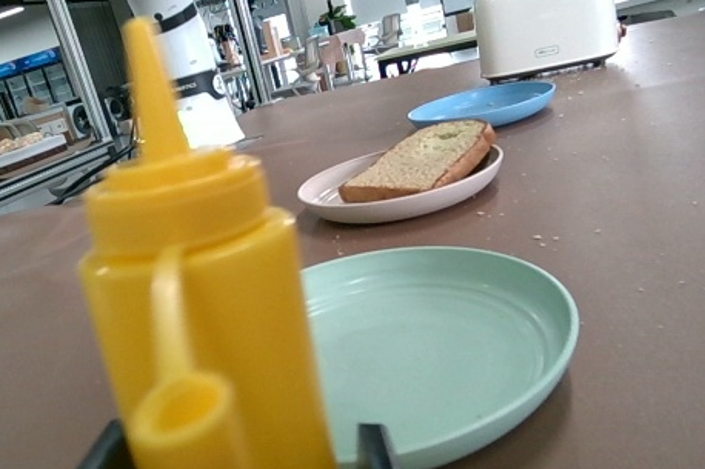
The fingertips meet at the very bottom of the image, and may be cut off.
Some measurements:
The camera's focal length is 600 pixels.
Does the plate @ 444,343 appear on the left or right relative to the tool tip? Reply in plain English.

Hmm, right.

Along the line the hand is pointing, how far ahead of the fingertips does the plate @ 444,343 lie? Reply in plain English.

The plate @ 444,343 is 0.145 m ahead.

what move, relative to the hand itself, reaches the bottle @ 190,266
Reply in plain English.

It needs 0.008 m left, 0.060 m up and 0.047 m back.

